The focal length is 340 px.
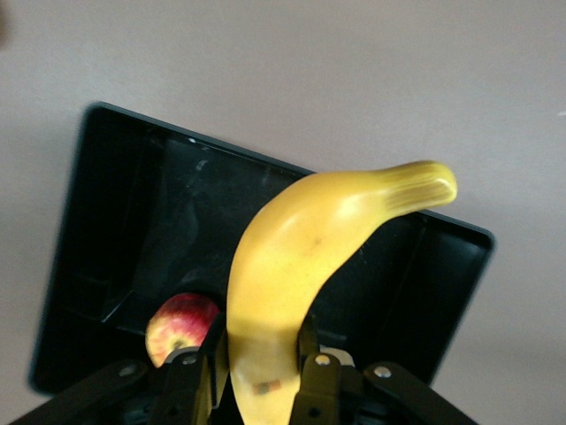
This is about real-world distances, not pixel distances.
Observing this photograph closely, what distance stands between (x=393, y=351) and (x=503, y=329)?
0.14m

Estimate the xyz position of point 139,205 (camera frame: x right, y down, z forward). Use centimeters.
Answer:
(-14.9, -1.1, 34.7)

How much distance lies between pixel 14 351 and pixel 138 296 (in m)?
0.16

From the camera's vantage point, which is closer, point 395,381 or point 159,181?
point 395,381

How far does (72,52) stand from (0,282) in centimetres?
25.3

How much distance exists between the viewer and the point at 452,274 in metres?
0.30

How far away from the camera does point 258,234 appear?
0.13m

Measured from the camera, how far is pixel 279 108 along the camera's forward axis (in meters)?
0.33

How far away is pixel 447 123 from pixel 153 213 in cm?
30.9

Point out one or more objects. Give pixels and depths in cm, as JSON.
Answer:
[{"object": "box", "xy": [124, 230], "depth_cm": 35.1}, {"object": "banana", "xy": [292, 266], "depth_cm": 12.6}]

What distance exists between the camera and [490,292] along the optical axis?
37.4 centimetres

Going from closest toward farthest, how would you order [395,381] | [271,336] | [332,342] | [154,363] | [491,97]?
[395,381] < [271,336] < [154,363] < [491,97] < [332,342]

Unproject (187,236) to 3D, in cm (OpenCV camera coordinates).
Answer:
(-10.2, 2.1, 35.4)

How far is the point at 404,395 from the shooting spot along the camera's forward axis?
9.9cm

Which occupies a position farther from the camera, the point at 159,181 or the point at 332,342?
the point at 332,342

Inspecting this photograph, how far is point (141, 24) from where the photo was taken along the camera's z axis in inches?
12.49

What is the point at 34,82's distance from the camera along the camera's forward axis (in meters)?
0.33

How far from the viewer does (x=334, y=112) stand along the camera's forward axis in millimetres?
335
